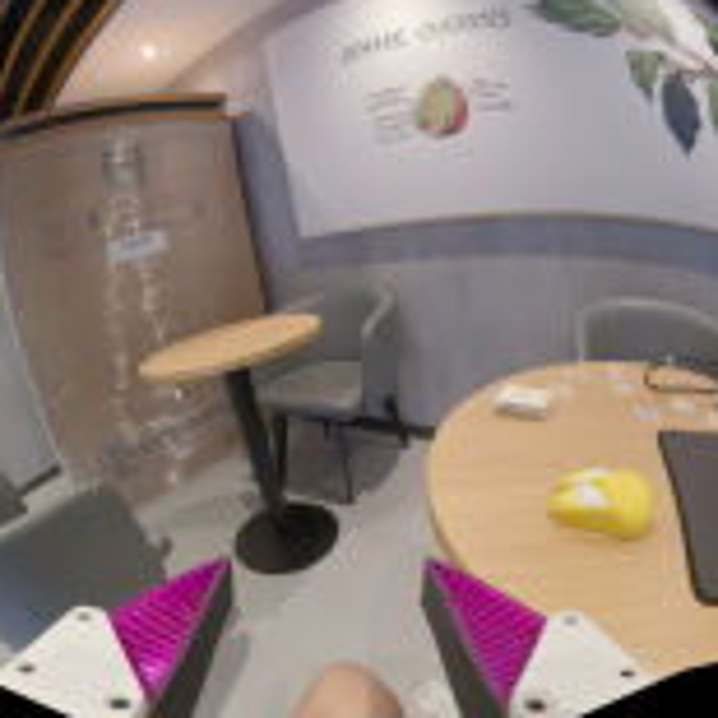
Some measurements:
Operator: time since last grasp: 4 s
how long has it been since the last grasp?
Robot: 4 seconds
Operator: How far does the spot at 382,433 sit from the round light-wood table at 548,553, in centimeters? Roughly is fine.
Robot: 191 cm.
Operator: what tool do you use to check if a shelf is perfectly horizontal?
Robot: a spirit level
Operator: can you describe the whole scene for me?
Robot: it looks like a corner of a cafe with light wood tables, grey chairs and a big poster on the wall. a few small things are lying on the nearer table, and a tall panel wrapped in shiny plastic stands on the left. the two fingers of a gripper stick in from the bottom.
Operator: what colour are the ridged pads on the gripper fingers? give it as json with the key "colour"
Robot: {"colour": "magenta"}
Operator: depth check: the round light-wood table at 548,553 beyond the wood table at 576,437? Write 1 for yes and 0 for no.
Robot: 0
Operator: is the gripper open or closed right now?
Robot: the gripper is open, with a wide gap between its fingers.
